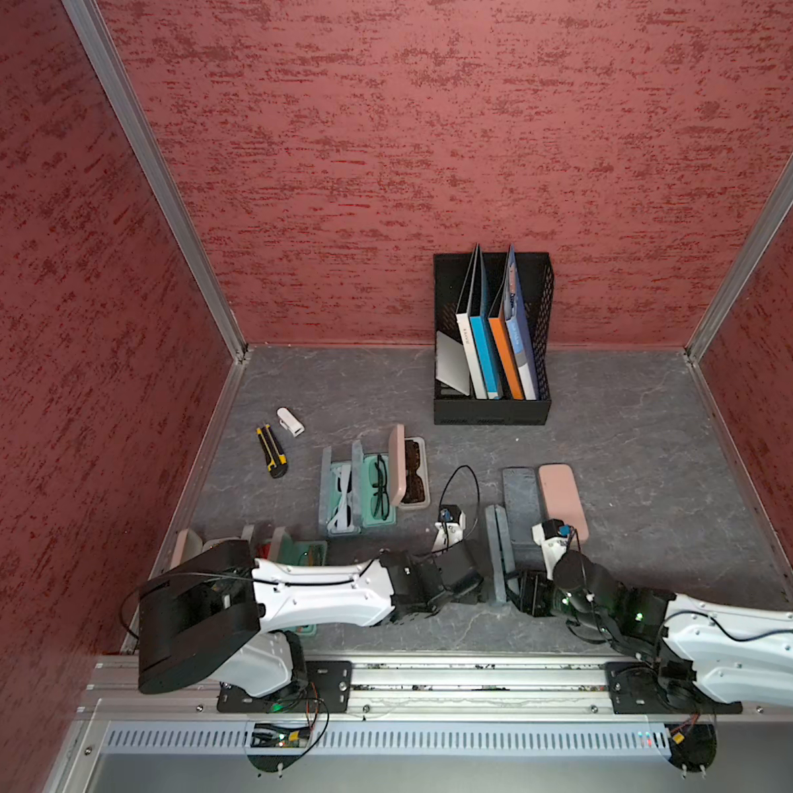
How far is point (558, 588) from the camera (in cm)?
64.5
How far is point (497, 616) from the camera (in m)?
0.83
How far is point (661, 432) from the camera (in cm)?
107.9
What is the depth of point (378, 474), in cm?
97.8
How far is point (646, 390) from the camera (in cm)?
115.3
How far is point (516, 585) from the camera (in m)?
0.79
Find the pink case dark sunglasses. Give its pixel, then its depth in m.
(408, 461), 1.008 m
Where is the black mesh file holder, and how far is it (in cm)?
(449, 409), 104.1 cm
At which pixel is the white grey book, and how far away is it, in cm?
(478, 384), 100.0 cm
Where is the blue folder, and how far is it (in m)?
(526, 364), 0.945 m
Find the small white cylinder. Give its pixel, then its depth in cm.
(287, 420), 105.2 cm
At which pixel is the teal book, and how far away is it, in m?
(492, 371), 0.971 m
